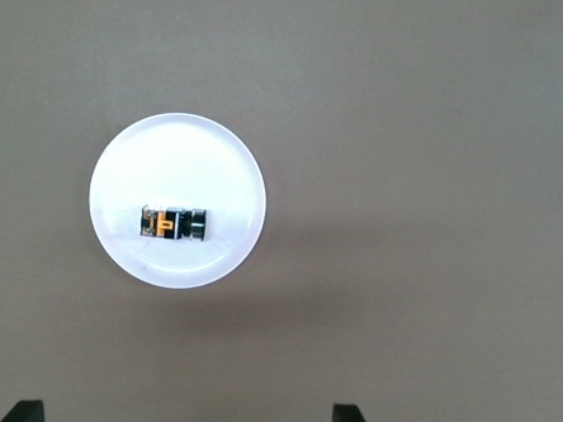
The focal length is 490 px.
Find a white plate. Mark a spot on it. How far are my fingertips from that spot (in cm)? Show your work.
Where the fingertips would meet: pixel (192, 416), depth ≈ 16.4 cm
White plate: pixel (180, 160), depth ≈ 52.3 cm
Forward = object depth − fingertip depth = 52.3 − 16.4 = 35.9 cm
Right of the fingertips ≈ -3.6 cm
Down from the fingertips ≈ -14.2 cm
Straight-line distance = √(forward² + right² + down²) = √(35.9² + (-3.6)² + (-14.2)²) = 38.8 cm
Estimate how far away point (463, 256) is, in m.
0.54
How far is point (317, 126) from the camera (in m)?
0.52
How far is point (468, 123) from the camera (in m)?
0.52
